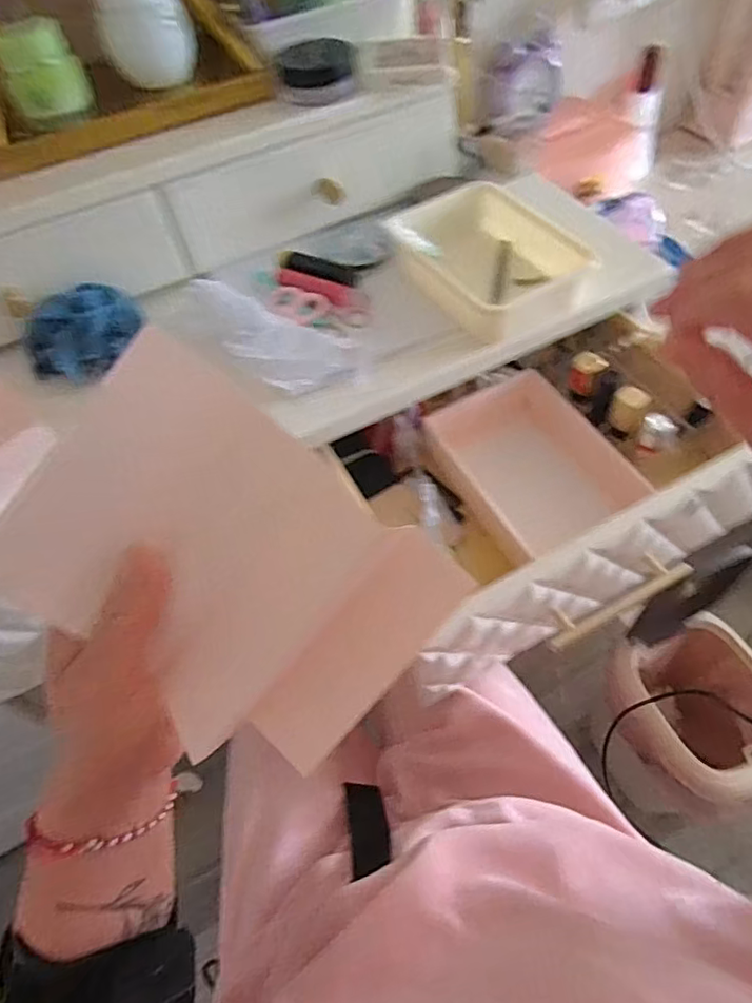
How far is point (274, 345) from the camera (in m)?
0.485
